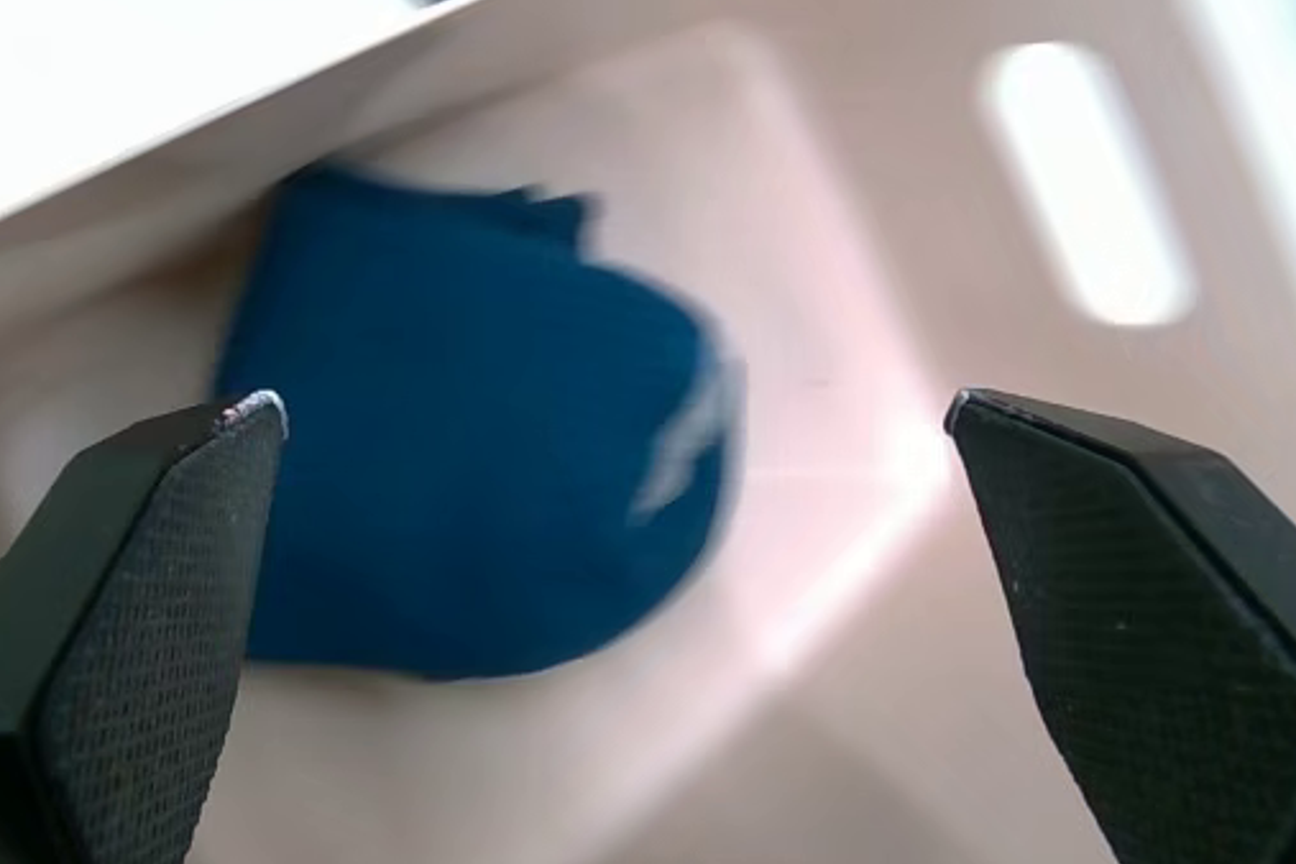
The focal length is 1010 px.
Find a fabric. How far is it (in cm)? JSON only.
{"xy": [504, 461], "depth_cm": 18.1}
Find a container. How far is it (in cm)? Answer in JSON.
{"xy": [778, 72], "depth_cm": 24.7}
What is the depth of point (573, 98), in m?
0.227
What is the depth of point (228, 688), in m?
0.086
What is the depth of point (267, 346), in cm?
17.4
